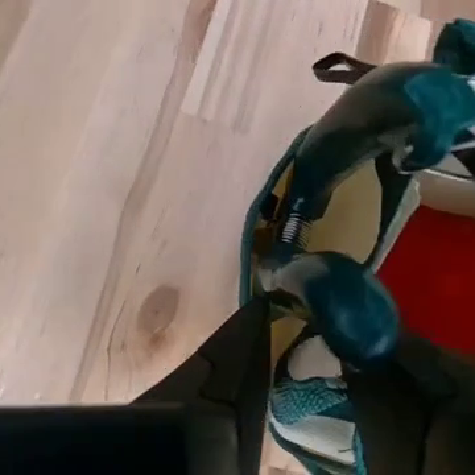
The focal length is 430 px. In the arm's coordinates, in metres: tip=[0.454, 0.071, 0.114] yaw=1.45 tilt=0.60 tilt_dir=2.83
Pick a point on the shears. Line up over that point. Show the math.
Shears: at (347, 306)
Going straight down, the gripper lands at: (260, 323)
Error right in the image ≈ 0.000 m
Error up in the image ≈ -0.001 m
Image right, in the arm's axes = (cos(yaw), sin(yaw)) = (cos(1.45), sin(1.45)) = (0.121, 0.993)
Image up, in the arm's axes = (-sin(yaw), cos(yaw)) = (-0.993, 0.121)
Move = error right × image right + error up × image up = 0.000 × (0.121, 0.993) + (-0.001) × (-0.993, 0.121) = (0.001, 0.000) m
New position = tip + move = (0.454, 0.071) + (0.001, 0.000) = (0.455, 0.071) m
Distance to move = √(0.001² + 0.000²) = 0.001 m
Lined up before the move (within 0.02 m)? 0.001 < 0.02, so yes
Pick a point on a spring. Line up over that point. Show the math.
Spring: at (294, 224)
Going straight down, the gripper lands at: (260, 323)
Error right in the image ≈ -0.005 m (as if seen from straight overhead; perspective puts the point's pixel right of the landing spot)
Error up in the image ≈ 0.022 m
Image right, in the arm's axes = (cos(yaw), sin(yaw)) = (cos(1.45), sin(1.45)) = (0.121, 0.993)
Image up, in the arm's axes = (-sin(yaw), cos(yaw)) = (-0.993, 0.121)
Move = error right × image right + error up × image up = -0.005 × (0.121, 0.993) + 0.022 × (-0.993, 0.121) = (-0.022, -0.002) m
New position = tip + move = (0.454, 0.071) + (-0.022, -0.002) = (0.432, 0.069) m
Distance to move = √((-0.022)² + (-0.002)²) = 0.022 m
Lined up before the move (within 0.02 m)? 0.022 ≥ 0.02, so no
